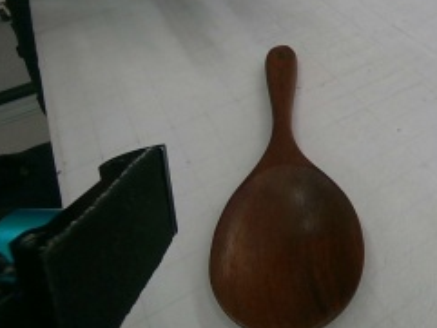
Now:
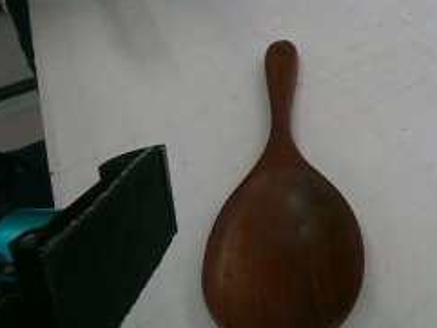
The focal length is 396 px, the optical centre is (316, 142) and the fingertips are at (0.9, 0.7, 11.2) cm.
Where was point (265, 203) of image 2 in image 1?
[268, 199]
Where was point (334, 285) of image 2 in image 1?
[336, 274]
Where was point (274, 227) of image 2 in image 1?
[278, 221]
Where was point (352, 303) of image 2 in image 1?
[353, 291]
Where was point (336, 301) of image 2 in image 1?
[338, 289]
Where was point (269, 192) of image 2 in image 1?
[272, 189]
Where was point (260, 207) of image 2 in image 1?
[263, 203]
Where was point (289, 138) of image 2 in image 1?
[290, 138]
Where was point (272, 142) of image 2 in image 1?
[274, 141]
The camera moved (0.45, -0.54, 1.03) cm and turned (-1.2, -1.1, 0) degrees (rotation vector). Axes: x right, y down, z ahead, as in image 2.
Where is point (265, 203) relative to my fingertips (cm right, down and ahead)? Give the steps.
Match in image 1: (268, 199)
Lens distortion: small
With the camera's turn undone = (268, 199) rotated by (1.2, 1.1, 0) degrees = (276, 190)
Parallax in y = 190 - 203 = -13 px
Pixels from centre = 190 - 142 = 48 px
Depth = (focal length * move down - pixels from centre * move ahead) / parallax = (396 * (-0.54) - 48 * 1.03) / (-13) = (-213.84 - 49.44) / (-13) = -263.28 / (-13) = 20.3 cm
Right of the camera = (x - centre x) * depth / focal length = (265 - 316) * 20.3 / 396 = -2.6 cm
Down from the camera = (y - centre y) * depth / focal length = (203 - 142) * 20.3 / 396 = 3.1 cm
From the fingertips = (right, down, depth) - fingertips = (-2.6, 3.1, 20.3) - (0.9, 0.7, 11.2) = (-3.5, 2.4, 9.1) cm
Between the fingers? no
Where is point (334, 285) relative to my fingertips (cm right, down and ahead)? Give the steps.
Match in image 1: (336, 274)
Lens distortion: small
With the camera's turn undone = (336, 274) rotated by (1.2, 1.1, 0) degrees = (343, 265)
Parallax in y = 265 - 285 = -20 px
Pixels from centre = 265 - 142 = 123 px
Depth = (focal length * move down - pixels from centre * move ahead) / parallax = (396 * (-0.54) - 123 * 1.03) / (-20) = (-213.84 - 126.69) / (-20) = -340.53 / (-20) = 17.0 cm
Right of the camera = (x - centre x) * depth / focal length = (334 - 316) * 17.0 / 396 = 0.8 cm
Down from the camera = (y - centre y) * depth / focal length = (285 - 142) * 17.0 / 396 = 6.1 cm
From the fingertips = (right, down, depth) - fingertips = (0.8, 6.1, 17.0) - (0.9, 0.7, 11.2) = (-0.1, 5.4, 5.8) cm
Between the fingers? no
